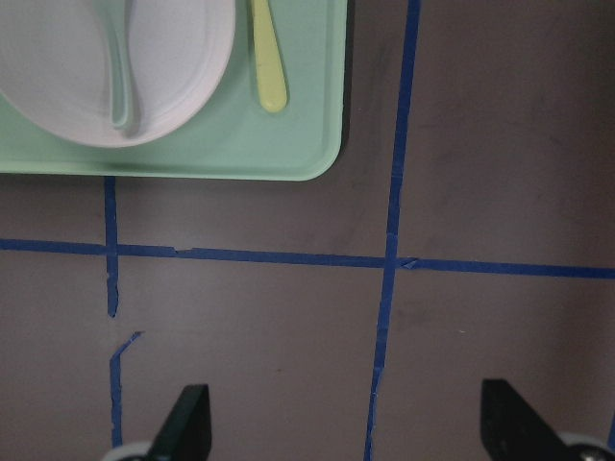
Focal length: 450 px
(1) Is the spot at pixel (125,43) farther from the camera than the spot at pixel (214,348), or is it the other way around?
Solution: the spot at pixel (214,348)
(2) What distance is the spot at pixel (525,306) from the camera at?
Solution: about 40.3 cm
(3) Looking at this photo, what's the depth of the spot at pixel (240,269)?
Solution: about 39.2 cm
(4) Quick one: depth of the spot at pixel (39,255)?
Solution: about 38.8 cm
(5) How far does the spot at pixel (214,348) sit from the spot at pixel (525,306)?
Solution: about 28.4 cm
